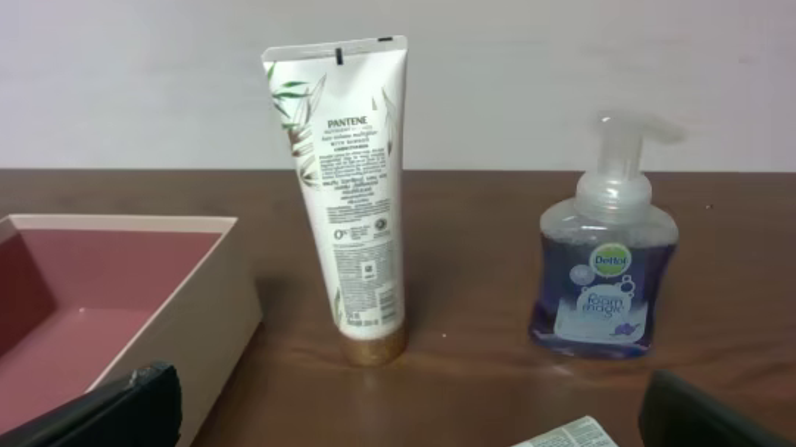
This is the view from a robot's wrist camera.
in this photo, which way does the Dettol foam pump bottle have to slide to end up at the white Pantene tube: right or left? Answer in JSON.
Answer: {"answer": "left"}
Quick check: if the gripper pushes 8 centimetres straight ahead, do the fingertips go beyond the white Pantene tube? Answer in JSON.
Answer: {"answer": false}
